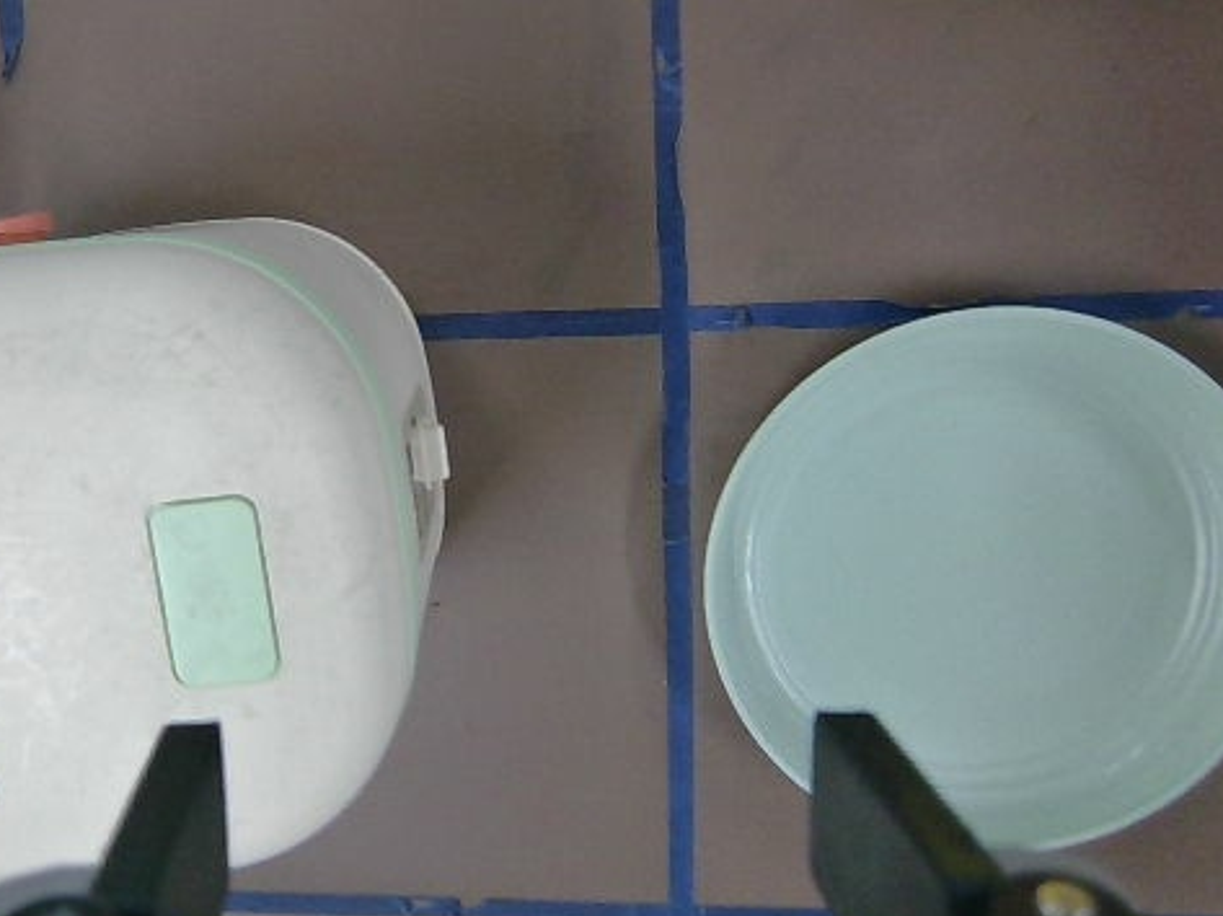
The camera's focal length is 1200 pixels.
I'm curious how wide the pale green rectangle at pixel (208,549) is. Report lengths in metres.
0.026 m
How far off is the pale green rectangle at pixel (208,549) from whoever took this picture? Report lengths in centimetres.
27.9 cm
